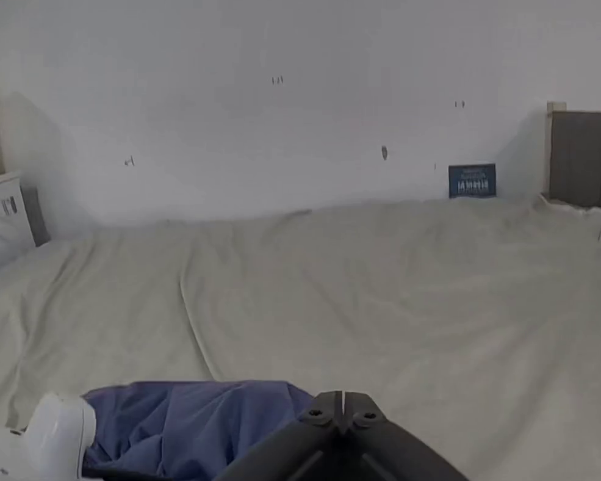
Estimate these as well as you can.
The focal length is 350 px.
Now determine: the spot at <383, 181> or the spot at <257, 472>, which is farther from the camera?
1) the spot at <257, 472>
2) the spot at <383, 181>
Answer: 2) the spot at <383, 181>
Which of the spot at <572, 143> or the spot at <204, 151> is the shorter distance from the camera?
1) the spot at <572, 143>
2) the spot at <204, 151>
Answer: 1) the spot at <572, 143>
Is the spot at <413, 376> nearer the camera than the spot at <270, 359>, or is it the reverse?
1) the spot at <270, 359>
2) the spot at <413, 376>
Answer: 2) the spot at <413, 376>
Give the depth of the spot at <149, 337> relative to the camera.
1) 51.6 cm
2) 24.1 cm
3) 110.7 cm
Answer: 1) 51.6 cm
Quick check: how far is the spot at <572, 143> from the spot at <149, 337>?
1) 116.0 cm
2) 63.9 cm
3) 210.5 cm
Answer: 1) 116.0 cm
